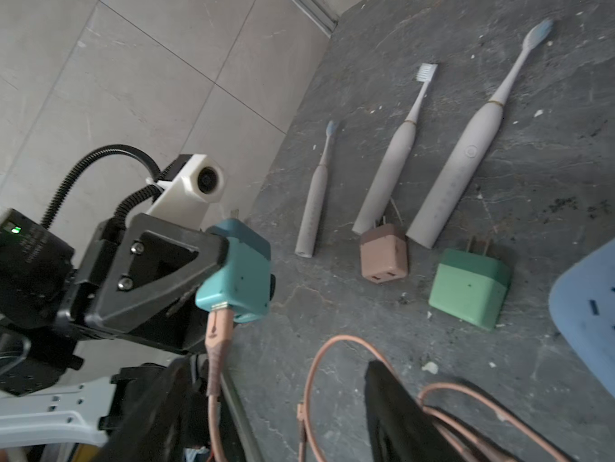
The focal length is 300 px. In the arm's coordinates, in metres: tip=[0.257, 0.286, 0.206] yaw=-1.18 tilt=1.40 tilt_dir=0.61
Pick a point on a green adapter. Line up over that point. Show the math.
Green adapter: pixel (469, 290)
Spot straight below the gripper: (539, 457)
Error right in the picture ≈ 0.014 m (measured in the arm's xy plane; from this camera angle, the point appears left of the landing spot)
Error up in the picture ≈ 0.082 m
Picture right, in the arm's axes = (cos(yaw), sin(yaw)) = (cos(-1.18), sin(-1.18)) = (0.381, -0.925)
Picture up, in the arm's axes = (-sin(yaw), cos(yaw)) = (0.925, 0.381)
Move = error right × picture right + error up × picture up = 0.014 × (0.381, -0.925) + 0.082 × (0.925, 0.381) = (0.081, 0.018) m
Goal = tip + move = (0.257, 0.286) + (0.081, 0.018) = (0.338, 0.304) m
Distance to move = √(0.081² + 0.018²) = 0.083 m
Lined up already (within 0.02 m)? 0.083 ≥ 0.02, so no
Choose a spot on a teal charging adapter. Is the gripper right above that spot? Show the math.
Teal charging adapter: pixel (234, 279)
Spot straight below the gripper: (539, 457)
Error right in the picture ≈ -0.043 m
Error up in the picture ≈ 0.055 m
Picture right, in the arm's axes = (cos(yaw), sin(yaw)) = (cos(-1.18), sin(-1.18)) = (0.381, -0.925)
Picture up, in the arm's axes = (-sin(yaw), cos(yaw)) = (0.925, 0.381)
Move = error right × picture right + error up × picture up = -0.043 × (0.381, -0.925) + 0.055 × (0.925, 0.381) = (0.034, 0.061) m
Goal = tip + move = (0.257, 0.286) + (0.034, 0.061) = (0.291, 0.347) m
Distance to move = √(0.034² + 0.061²) = 0.070 m
Lined up (within 0.02 m)? 0.070 ≥ 0.02, so no
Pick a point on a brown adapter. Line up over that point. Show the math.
Brown adapter: pixel (383, 252)
Spot straight below the gripper: (539, 457)
Error right in the picture ≈ -0.043 m
Error up in the picture ≈ 0.146 m
Picture right, in the arm's axes = (cos(yaw), sin(yaw)) = (cos(-1.18), sin(-1.18)) = (0.381, -0.925)
Picture up, in the arm's axes = (-sin(yaw), cos(yaw)) = (0.925, 0.381)
Move = error right × picture right + error up × picture up = -0.043 × (0.381, -0.925) + 0.146 × (0.925, 0.381) = (0.119, 0.095) m
Goal = tip + move = (0.257, 0.286) + (0.119, 0.095) = (0.376, 0.381) m
Distance to move = √(0.119² + 0.095²) = 0.152 m
Lined up already (within 0.02 m)? 0.152 ≥ 0.02, so no
